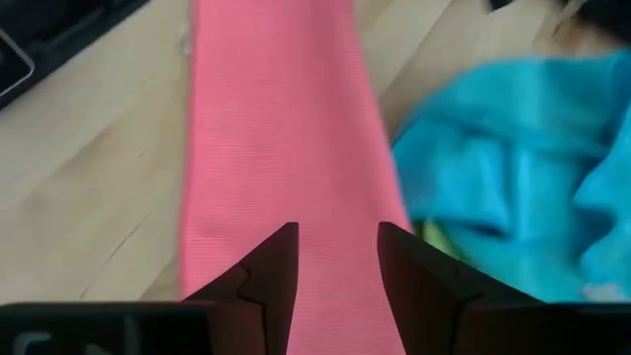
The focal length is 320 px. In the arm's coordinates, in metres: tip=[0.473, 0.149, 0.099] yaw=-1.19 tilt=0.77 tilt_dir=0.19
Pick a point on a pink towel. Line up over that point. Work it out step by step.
Pink towel: at (276, 138)
Going straight down, the gripper lands at: (301, 268)
Error right in the image ≈ -0.020 m
Error up in the image ≈ 0.088 m
Image right, in the arm's axes = (cos(yaw), sin(yaw)) = (cos(-1.19), sin(-1.19)) = (0.372, -0.928)
Image up, in the arm's axes = (-sin(yaw), cos(yaw)) = (0.928, 0.372)
Move = error right · image right + error up · image up = -0.020 · (0.372, -0.928) + 0.088 · (0.928, 0.372) = (0.074, 0.051) m
Target = tip + move = (0.473, 0.149) + (0.074, 0.051) = (0.547, 0.200) m
Distance to move = √(0.074² + 0.051²) = 0.090 m
Lined up already (within 0.02 m)? 0.090 ≥ 0.02, so no
